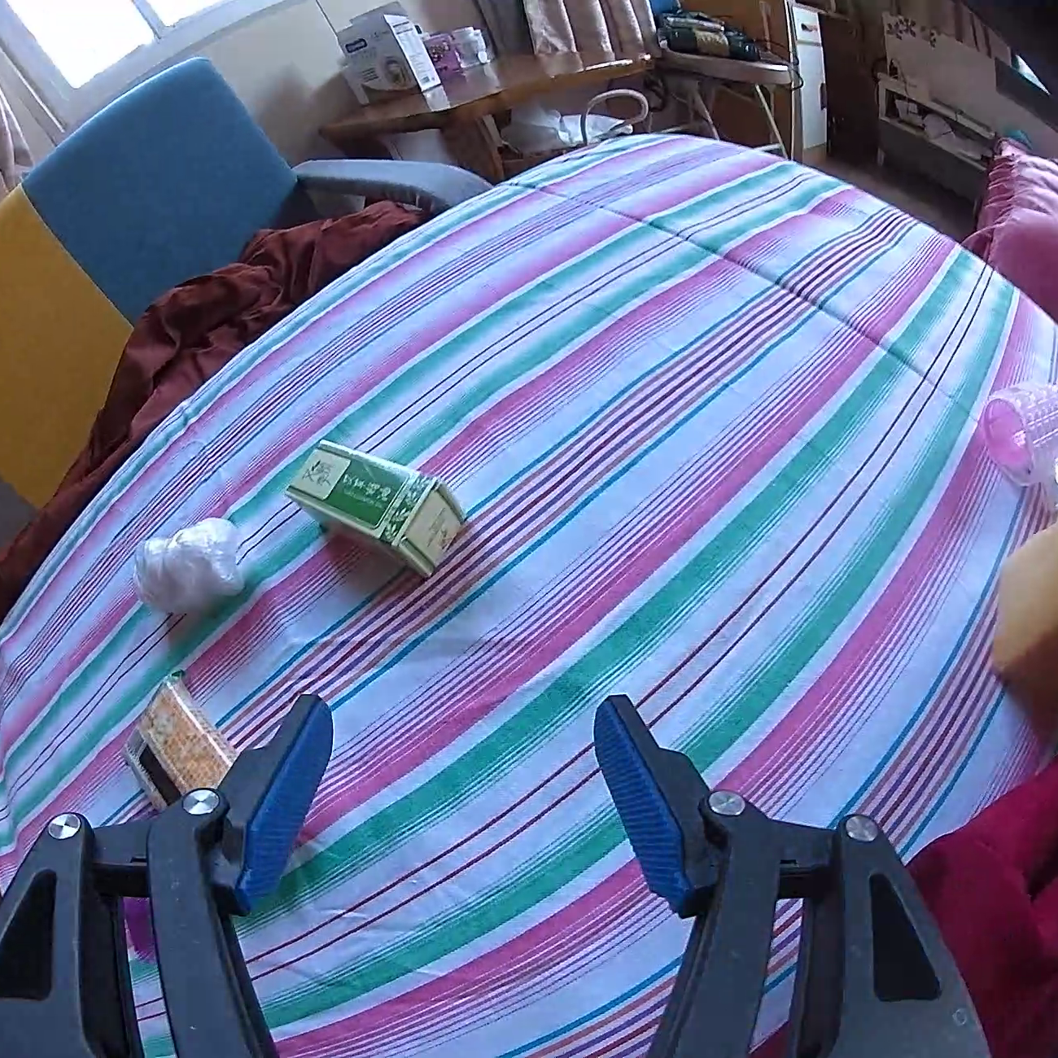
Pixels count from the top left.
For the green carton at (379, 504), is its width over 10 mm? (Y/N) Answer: Y
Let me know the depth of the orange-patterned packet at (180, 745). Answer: It's roughly 18.5 cm from the lens.
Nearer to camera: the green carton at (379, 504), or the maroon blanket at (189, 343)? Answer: The closer one is the green carton.
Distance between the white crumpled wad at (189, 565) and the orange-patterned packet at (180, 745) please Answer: 8.3 cm or so.
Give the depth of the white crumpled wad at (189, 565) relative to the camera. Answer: Its depth is about 20.8 cm.
